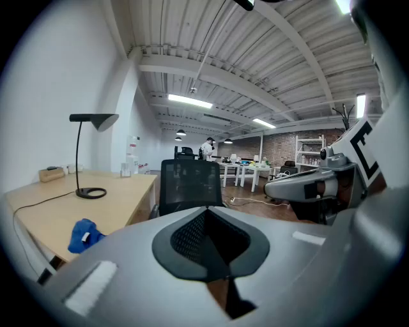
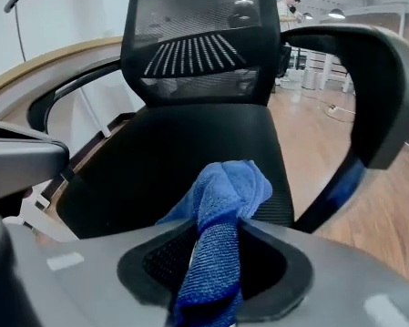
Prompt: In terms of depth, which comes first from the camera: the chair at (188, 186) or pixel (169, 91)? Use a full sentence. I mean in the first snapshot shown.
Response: Of pixel (169, 91) and the chair at (188, 186), the one nearer the lens is the chair at (188, 186).

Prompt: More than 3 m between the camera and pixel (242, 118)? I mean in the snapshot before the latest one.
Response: yes

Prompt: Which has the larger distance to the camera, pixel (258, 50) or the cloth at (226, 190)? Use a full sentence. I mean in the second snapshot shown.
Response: When pixel (258, 50) and the cloth at (226, 190) are compared by camera distance, the farther is pixel (258, 50).

